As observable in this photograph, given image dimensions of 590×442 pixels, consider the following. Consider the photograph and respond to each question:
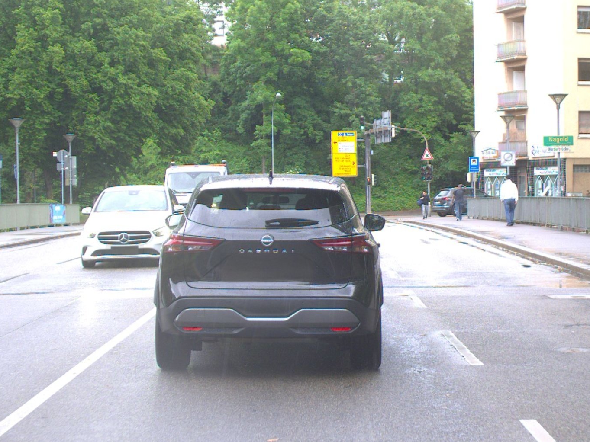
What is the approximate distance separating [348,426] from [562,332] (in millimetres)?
6458

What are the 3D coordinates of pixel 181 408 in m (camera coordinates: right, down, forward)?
(-0.78, 1.27, 10.14)

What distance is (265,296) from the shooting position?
36.1 feet

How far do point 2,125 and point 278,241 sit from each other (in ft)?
229

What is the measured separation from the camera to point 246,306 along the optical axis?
1100 cm

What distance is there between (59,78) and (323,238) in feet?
225

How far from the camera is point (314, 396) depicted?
1078 cm

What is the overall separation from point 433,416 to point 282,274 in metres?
1.76

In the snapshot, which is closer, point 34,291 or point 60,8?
point 34,291

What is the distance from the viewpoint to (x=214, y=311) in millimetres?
11032

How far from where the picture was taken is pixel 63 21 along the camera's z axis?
256 feet

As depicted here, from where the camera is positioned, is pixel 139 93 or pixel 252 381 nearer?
pixel 252 381

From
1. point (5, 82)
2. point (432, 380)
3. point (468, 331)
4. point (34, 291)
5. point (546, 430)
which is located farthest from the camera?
point (5, 82)

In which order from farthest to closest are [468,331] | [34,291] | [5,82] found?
[5,82], [34,291], [468,331]

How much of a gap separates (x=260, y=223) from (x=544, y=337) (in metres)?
5.00

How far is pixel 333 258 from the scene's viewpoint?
11.1 m

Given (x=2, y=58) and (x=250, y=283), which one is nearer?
(x=250, y=283)

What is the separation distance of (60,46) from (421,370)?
6967 cm

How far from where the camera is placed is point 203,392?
11002mm

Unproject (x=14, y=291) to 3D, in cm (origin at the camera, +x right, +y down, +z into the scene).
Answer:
(-416, 104, 2208)

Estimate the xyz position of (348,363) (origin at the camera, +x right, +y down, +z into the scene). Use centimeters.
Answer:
(40, 106, 1109)

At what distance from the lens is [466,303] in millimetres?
19186

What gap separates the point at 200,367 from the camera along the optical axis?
11585 mm
